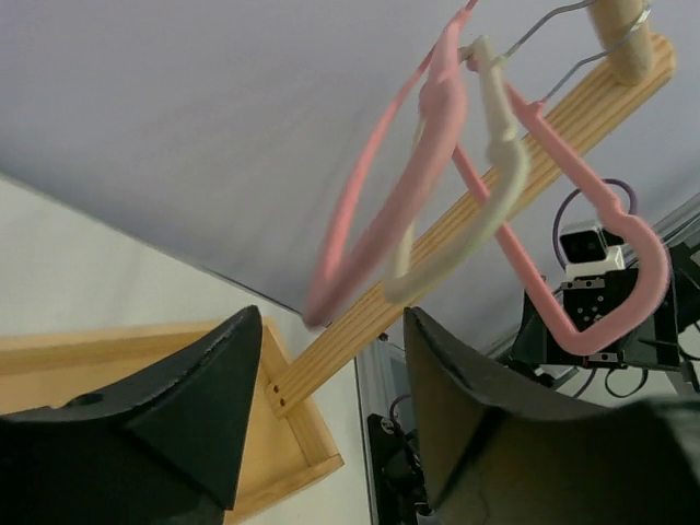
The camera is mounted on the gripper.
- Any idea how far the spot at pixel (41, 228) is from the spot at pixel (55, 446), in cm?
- 63.9 cm.
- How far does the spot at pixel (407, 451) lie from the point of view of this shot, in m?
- 0.634 m.
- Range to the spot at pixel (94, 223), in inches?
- 24.6 in.
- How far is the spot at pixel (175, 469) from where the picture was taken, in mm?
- 77 mm.
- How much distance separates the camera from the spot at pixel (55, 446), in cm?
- 4.8 cm.
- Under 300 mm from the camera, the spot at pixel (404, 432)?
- No.
